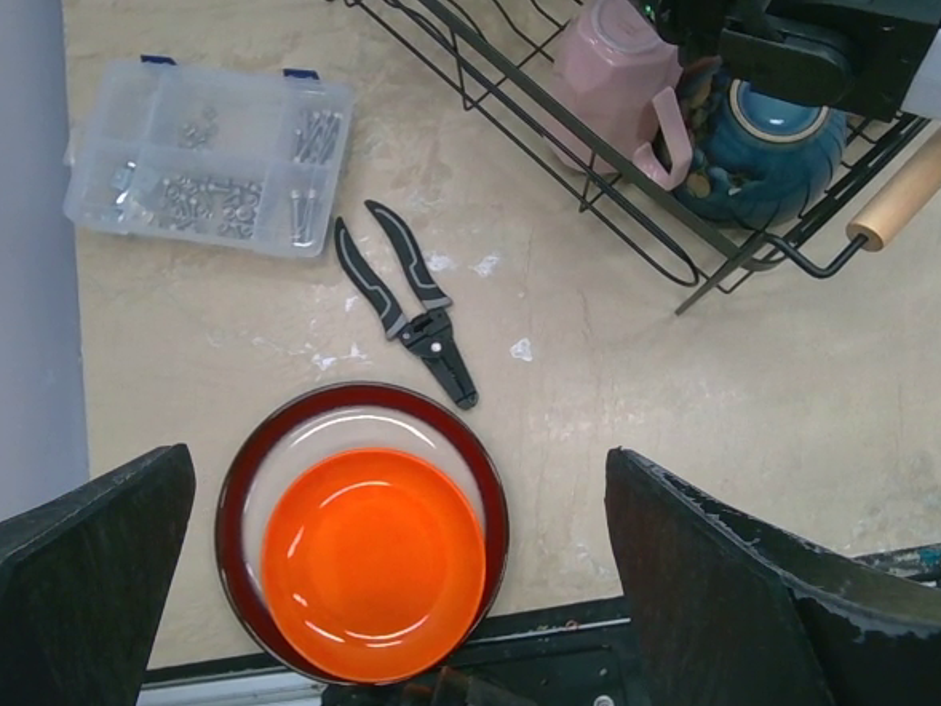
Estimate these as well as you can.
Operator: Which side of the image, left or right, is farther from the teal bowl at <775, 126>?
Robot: left
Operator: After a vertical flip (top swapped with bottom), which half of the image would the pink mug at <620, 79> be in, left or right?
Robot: right
